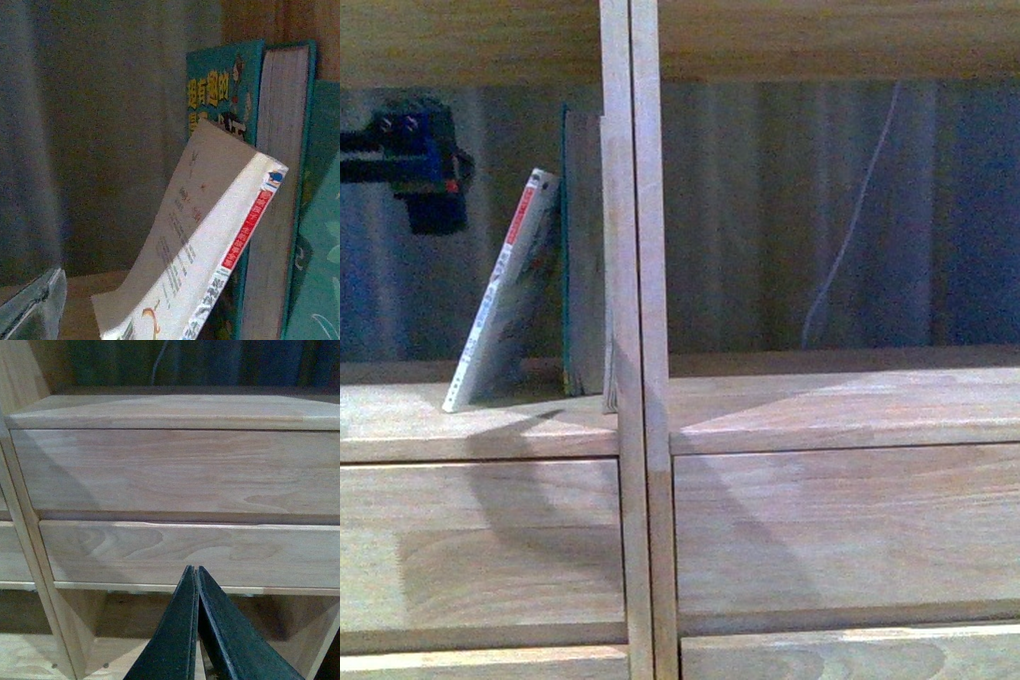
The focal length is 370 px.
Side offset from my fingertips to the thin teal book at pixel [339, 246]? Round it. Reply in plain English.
Something like 9cm to the right.
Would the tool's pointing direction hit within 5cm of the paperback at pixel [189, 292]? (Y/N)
N.
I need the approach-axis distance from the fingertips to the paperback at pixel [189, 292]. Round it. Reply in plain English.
9cm or so.
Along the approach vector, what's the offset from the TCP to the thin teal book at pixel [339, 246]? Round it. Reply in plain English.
Something like 10cm.
